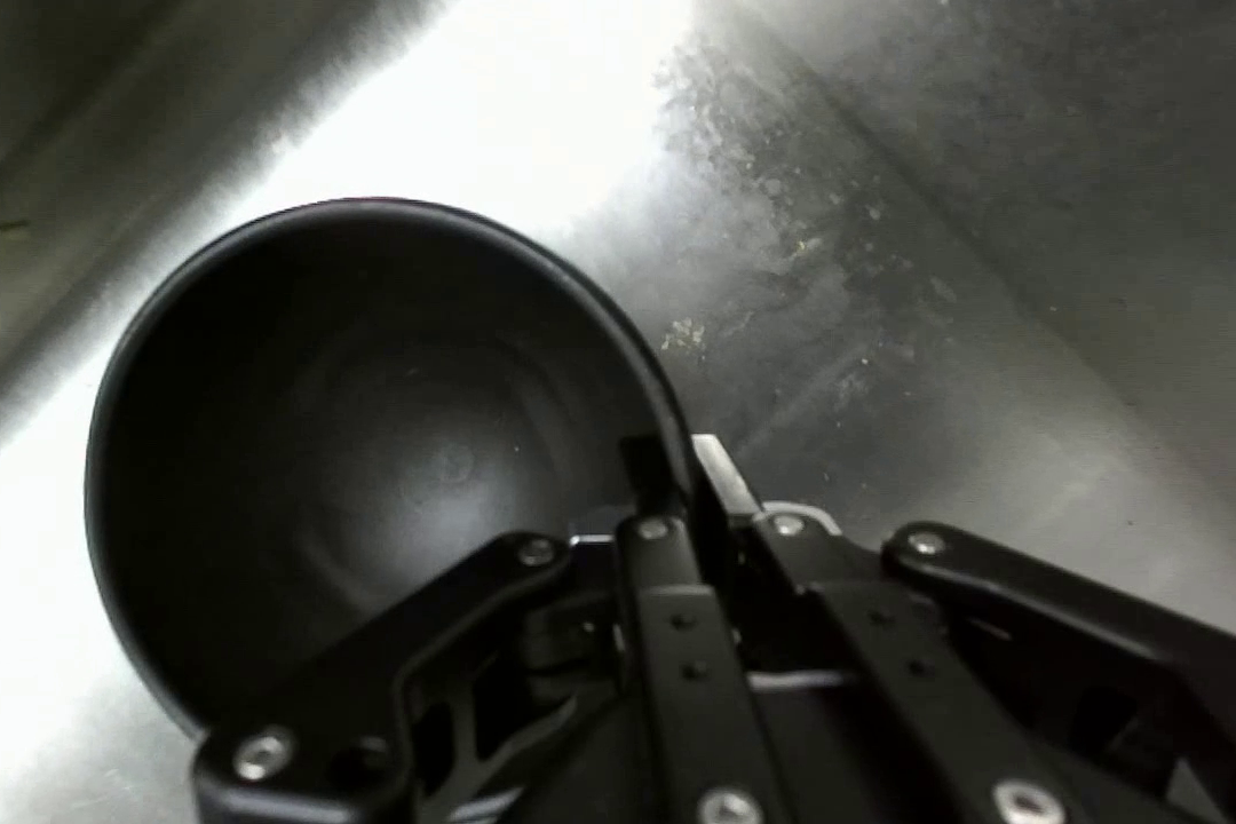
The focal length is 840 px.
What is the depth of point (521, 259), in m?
0.158
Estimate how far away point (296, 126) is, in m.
0.213
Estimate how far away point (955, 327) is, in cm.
20.6
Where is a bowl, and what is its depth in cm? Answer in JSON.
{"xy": [354, 458], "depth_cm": 20.5}
